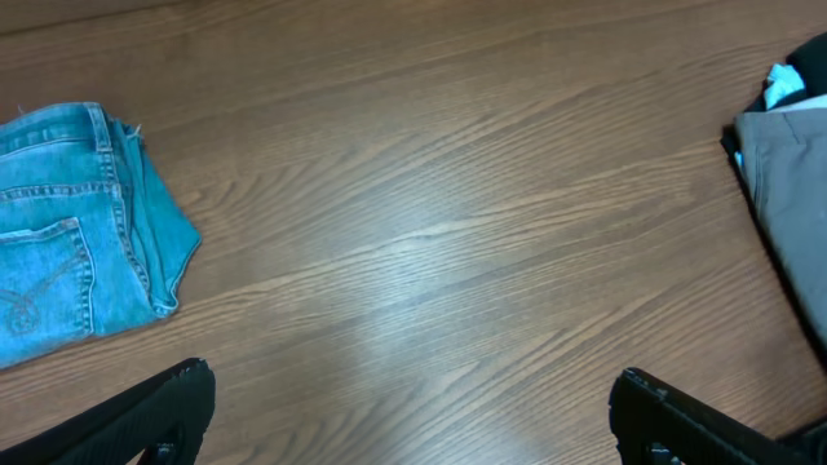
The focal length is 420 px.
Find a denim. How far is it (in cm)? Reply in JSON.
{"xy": [101, 239], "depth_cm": 40.5}
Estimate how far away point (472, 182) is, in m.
0.521
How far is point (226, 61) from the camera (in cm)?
51.9
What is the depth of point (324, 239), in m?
0.484
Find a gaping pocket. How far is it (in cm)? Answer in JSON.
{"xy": [47, 270], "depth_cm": 40.7}
